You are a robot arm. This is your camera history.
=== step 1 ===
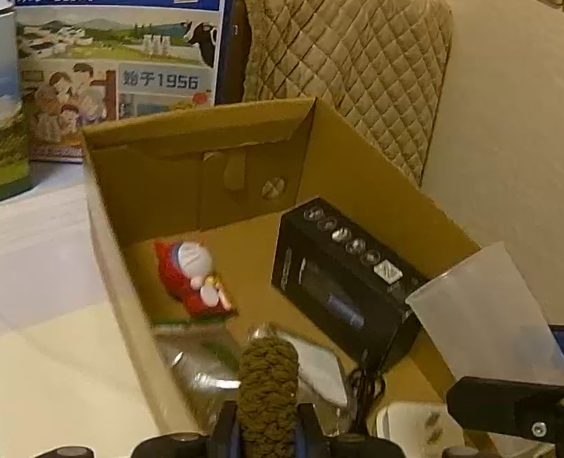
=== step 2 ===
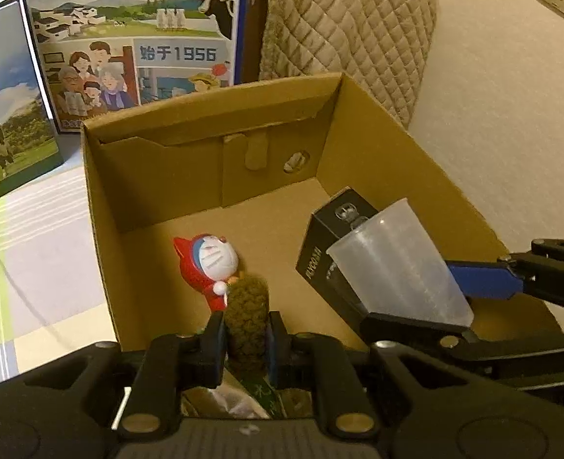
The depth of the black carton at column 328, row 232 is twenty-five centimetres.
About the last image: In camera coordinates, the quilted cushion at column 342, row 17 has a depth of forty-seven centimetres.
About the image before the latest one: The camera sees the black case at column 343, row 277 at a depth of thirty-seven centimetres.
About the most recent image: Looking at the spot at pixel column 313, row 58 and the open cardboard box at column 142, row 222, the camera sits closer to the open cardboard box at column 142, row 222.
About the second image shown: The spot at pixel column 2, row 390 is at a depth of five centimetres.
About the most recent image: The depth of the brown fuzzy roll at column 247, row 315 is thirteen centimetres.
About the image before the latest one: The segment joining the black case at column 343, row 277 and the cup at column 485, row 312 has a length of twenty centimetres.
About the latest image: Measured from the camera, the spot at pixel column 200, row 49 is thirty-one centimetres away.
